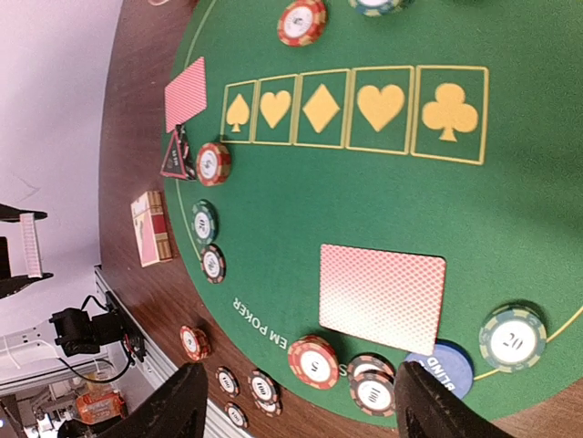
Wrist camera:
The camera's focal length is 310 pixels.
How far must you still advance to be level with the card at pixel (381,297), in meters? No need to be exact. about 0.09 m
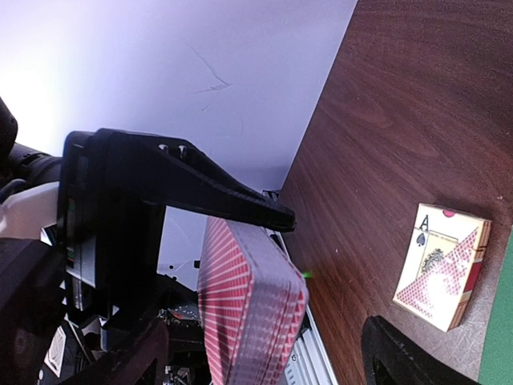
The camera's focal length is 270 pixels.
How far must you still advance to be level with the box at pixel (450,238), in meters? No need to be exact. about 0.08 m
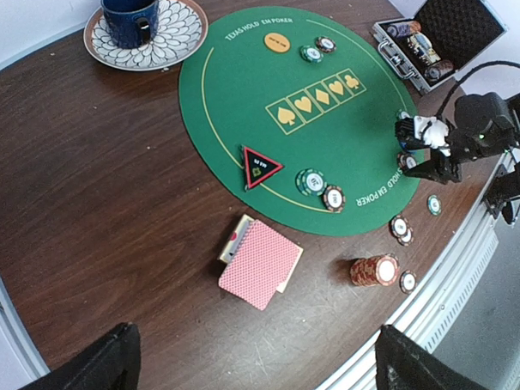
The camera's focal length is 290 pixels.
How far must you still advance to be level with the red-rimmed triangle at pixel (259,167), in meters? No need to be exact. about 0.31 m
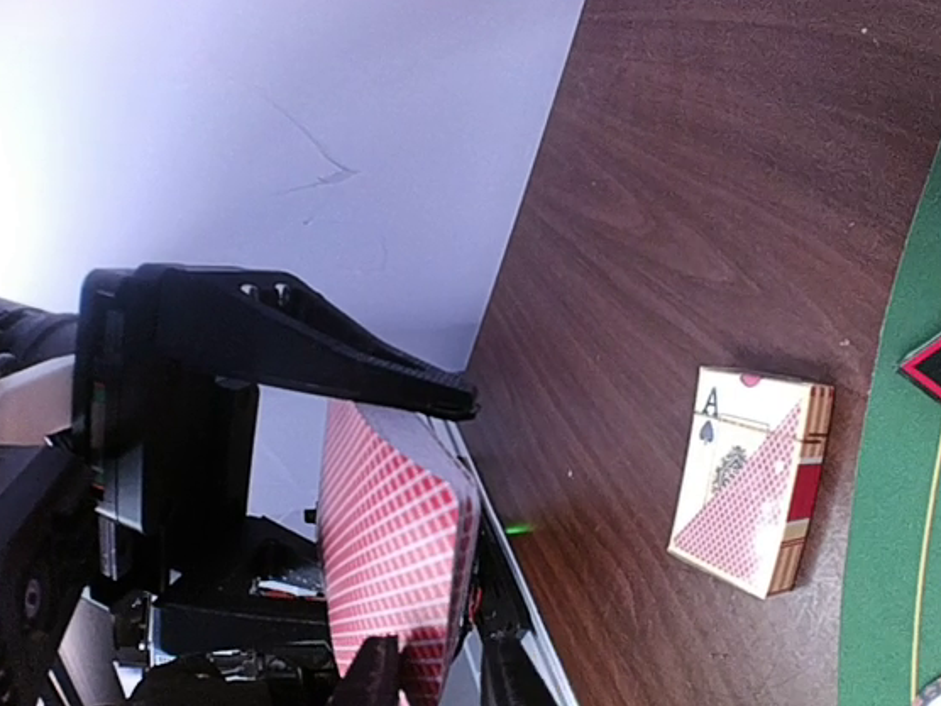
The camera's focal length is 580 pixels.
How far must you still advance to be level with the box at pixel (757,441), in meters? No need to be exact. about 0.12 m
